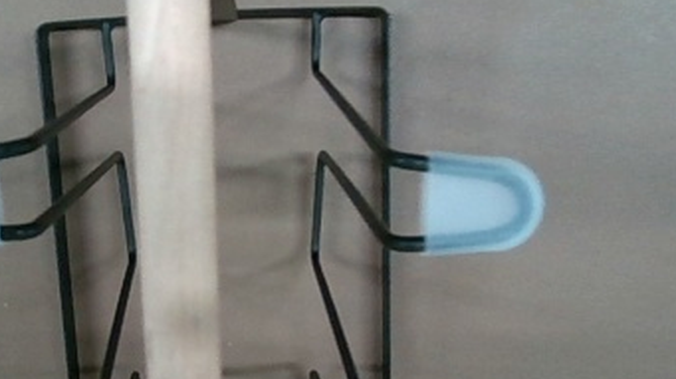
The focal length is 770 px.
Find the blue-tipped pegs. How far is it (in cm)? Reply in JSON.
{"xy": [474, 201], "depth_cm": 15.4}
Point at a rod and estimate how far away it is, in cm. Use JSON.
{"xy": [175, 235], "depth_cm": 13.0}
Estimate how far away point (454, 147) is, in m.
0.300
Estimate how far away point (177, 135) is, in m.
0.126
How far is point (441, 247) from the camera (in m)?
0.158
